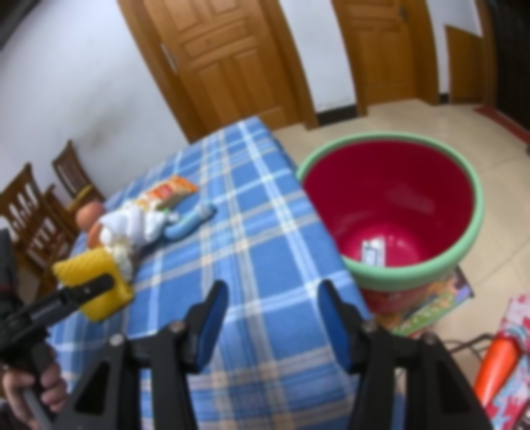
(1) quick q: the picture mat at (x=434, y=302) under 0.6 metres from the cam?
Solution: Yes.
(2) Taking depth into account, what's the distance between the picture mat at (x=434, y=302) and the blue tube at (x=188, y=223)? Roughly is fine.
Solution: Approx. 0.45 metres.
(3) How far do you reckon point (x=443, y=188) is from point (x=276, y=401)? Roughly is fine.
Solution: Approx. 0.33 metres.
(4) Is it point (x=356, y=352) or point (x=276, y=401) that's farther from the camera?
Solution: Point (x=276, y=401).
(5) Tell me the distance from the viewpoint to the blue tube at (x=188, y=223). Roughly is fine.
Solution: Approx. 0.23 metres.
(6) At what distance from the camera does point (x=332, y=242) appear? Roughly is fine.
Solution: Approx. 0.17 metres.
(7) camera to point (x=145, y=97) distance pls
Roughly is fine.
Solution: Approx. 1.22 metres.
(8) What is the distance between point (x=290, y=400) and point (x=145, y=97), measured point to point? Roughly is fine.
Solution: Approx. 1.73 metres.
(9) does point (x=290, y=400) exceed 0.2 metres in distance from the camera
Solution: No.
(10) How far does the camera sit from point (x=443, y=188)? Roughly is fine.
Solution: Approx. 0.24 metres.
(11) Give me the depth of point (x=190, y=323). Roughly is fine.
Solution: Approx. 0.08 metres.
